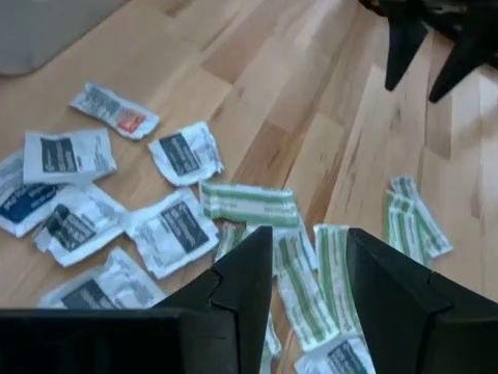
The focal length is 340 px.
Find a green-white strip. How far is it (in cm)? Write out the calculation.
Position in the image: (329, 234)
Edges: (329, 225), (343, 332)
Size in the image = √((343 - 329)² + (332 - 225)²) = 108 px
Actual size ≈ 8.6 cm
Depth = focal length × actual size / size in the image = 340 × 8.6 / 108 = 27.1 cm
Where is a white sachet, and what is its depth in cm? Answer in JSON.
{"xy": [68, 157], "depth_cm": 23.5}
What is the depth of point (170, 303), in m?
0.061
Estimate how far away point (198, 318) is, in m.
0.039
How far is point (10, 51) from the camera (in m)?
0.235
